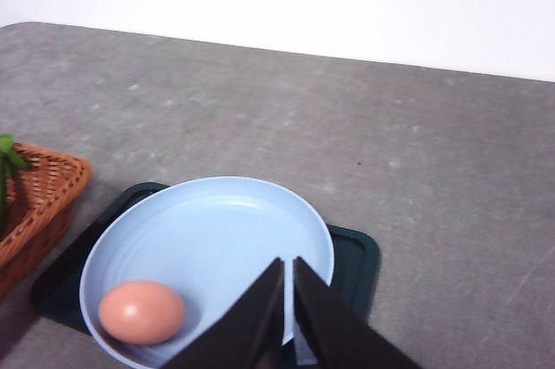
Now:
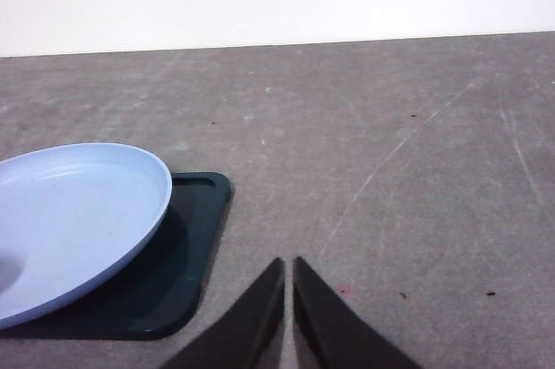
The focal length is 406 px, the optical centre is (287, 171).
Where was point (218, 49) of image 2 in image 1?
[363, 62]
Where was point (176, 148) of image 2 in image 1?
[323, 188]
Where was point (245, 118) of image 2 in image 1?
[391, 164]
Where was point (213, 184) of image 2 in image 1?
[363, 249]
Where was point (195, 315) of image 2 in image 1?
out of view
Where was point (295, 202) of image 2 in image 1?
[443, 289]
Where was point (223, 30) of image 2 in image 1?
[373, 44]
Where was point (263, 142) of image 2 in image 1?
[411, 201]
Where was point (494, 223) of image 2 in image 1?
out of view
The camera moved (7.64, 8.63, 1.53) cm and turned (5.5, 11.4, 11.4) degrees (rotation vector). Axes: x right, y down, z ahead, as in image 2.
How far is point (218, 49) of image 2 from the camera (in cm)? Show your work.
Same point in image 1: (363, 62)
Lens distortion: small
With the camera's turn undone = (363, 62) rotated by (-5.5, -11.4, -11.4) degrees = (263, 99)
Parallax in y = 99 - 49 = 50 px
Pixels from centre = 99 - 171 = -72 px
Depth = (focal length * move down - pixels from centre * move ahead) / parallax = (406 * 8.63 - (-72) * 1.53) / 50 = (3503.78 - (-110.16)) / 50 = 3613.94 / 50 = 72.3 cm
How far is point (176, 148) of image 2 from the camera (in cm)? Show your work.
Same point in image 1: (323, 188)
Lens distortion: small
With the camera's turn undone = (323, 188) rotated by (-5.5, -11.4, -11.4) degrees = (249, 228)
Parallax in y = 228 - 148 = 80 px
Pixels from centre = 228 - 171 = 57 px
Depth = (focal length * move down - pixels from centre * move ahead) / parallax = (406 * 8.63 - 57 * 1.53) / 80 = (3503.78 - 87.21) / 80 = 3416.57 / 80 = 42.7 cm
